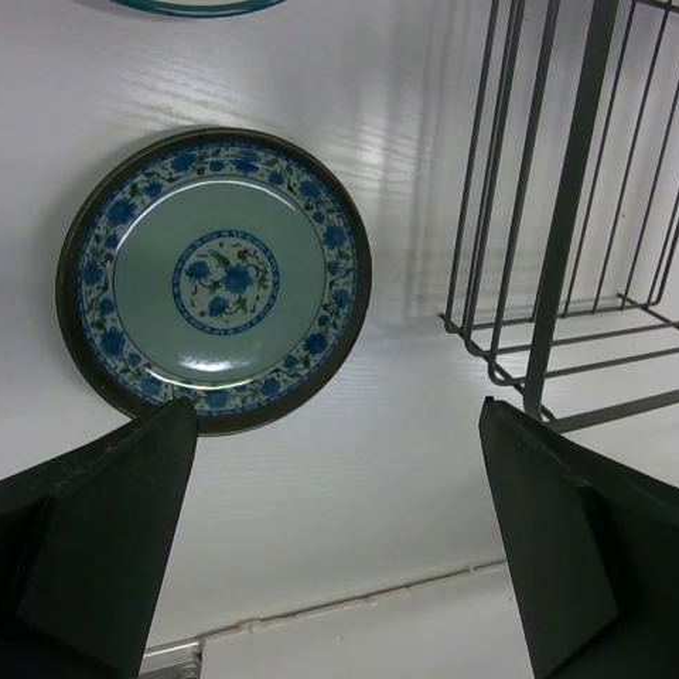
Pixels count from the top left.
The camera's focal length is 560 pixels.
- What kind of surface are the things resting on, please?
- They are resting on a smooth, white surface with a slight sheen.
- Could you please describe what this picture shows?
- A round plate with a blue floral pattern and a dark rim sits on a white surface beside a dark wire rack, with part of another dish at the top edge and two dark gripper fingers at the bottom.
- The small teal patterned plate at pixel (214, 276) — how far ahead of the fingertips along the approach axis? Tell me briefly.
- Approx. 12 cm.
- what's the side-to-side gap from the fingers to the small teal patterned plate at pixel (214, 276)
Answer in a sentence.
- I'd say 6 cm to the left.
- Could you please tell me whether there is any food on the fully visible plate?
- No, it is empty.
